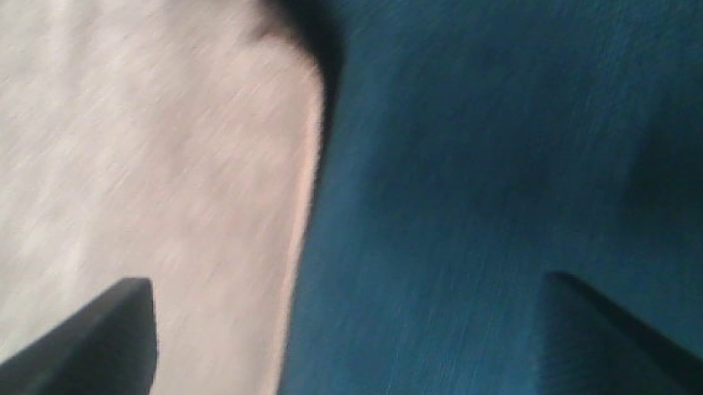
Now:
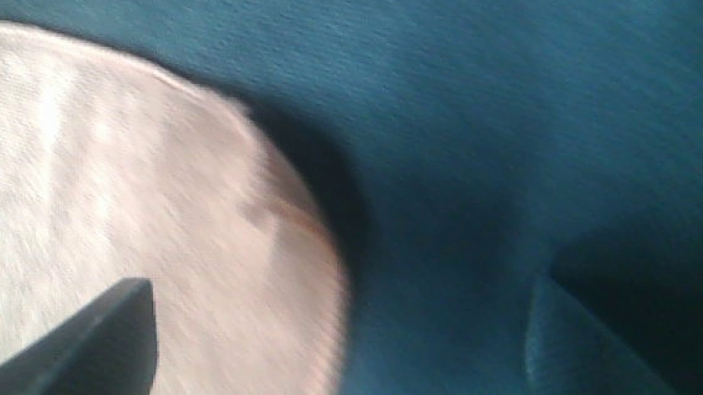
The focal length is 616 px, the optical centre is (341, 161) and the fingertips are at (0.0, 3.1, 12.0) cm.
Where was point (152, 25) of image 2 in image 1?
out of view
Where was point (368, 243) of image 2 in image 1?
[341, 68]
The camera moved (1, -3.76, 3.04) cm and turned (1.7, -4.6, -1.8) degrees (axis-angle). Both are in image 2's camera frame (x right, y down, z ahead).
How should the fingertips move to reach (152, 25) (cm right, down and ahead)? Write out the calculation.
Same point in image 1: out of view, so can't triangulate
Depth ≈ 15.4 cm
Right of the camera = (x - centre x) * depth / focal length = (152 - 341) * 15.4 / 616 = -4.7 cm
Down from the camera = (y - centre y) * depth / focal length = (25 - 161) * 15.4 / 616 = -3.4 cm
From the fingertips = (right, down, depth) - fingertips = (-4.7, -3.4, 15.4) - (0.0, 3.1, 12.0) = (-4.7, -6.5, 3.4) cm
If I closed now, would that point be between the fingertips? no
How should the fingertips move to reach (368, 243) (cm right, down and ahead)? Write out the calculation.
Same point in image 1: (341, 68)
Lens distortion: small
Corrected for the turn = (341, 68) rotated by (-1.7, 4.6, 1.8) degrees = (393, 87)
Parallax in y = 87 - 243 = -156 px
Pixels from centre = 87 - 161 = -74 px
Depth = (focal length * move down - pixels from centre * move ahead) / parallax = (616 * (-3.76) - (-74) * 3.04) / (-156) = (-2316.16 - (-224.96)) / (-156) = -2091.2 / (-156) = 13.4 cm
Right of the camera = (x - centre x) * depth / focal length = (368 - 341) * 13.4 / 616 = 0.6 cm
Down from the camera = (y - centre y) * depth / focal length = (243 - 161) * 13.4 / 616 = 1.8 cm
From the fingertips = (right, down, depth) - fingertips = (0.6, 1.8, 13.4) - (0.0, 3.1, 12.0) = (0.6, -1.3, 1.4) cm
If I closed now, would that point be between the fingertips? no
